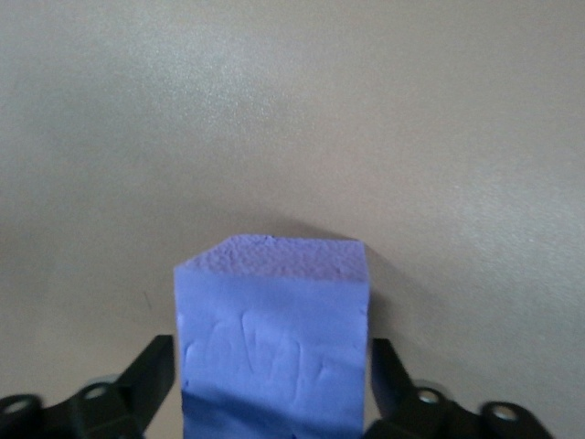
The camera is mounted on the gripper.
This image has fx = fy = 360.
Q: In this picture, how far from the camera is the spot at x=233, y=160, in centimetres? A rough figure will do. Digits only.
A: 16
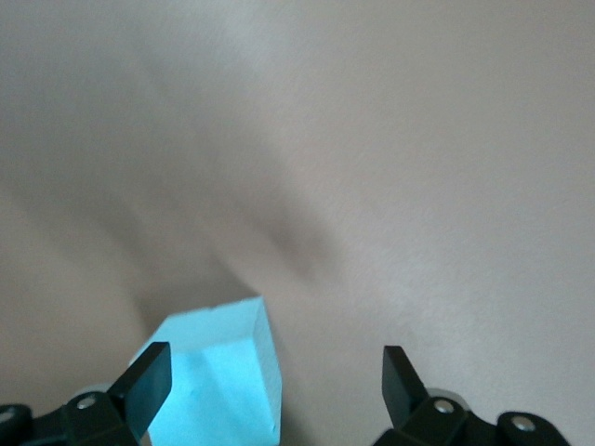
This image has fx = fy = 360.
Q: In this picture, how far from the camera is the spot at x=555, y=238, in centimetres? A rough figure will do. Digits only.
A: 23
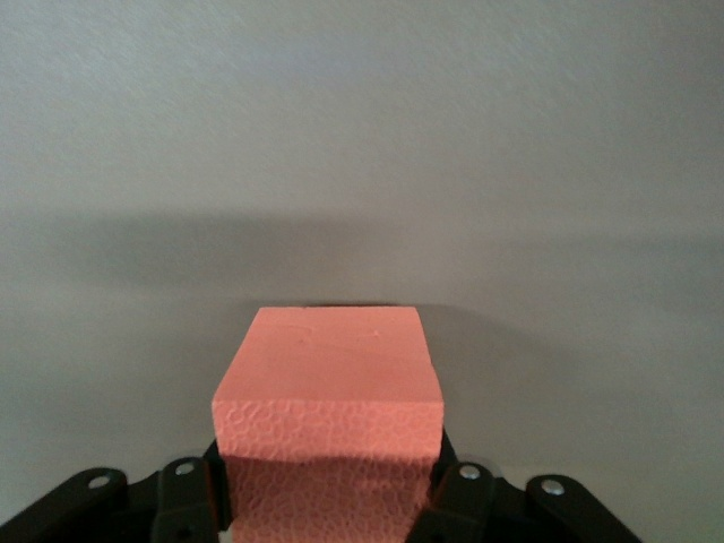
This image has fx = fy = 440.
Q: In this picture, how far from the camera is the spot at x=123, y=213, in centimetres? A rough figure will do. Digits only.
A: 18
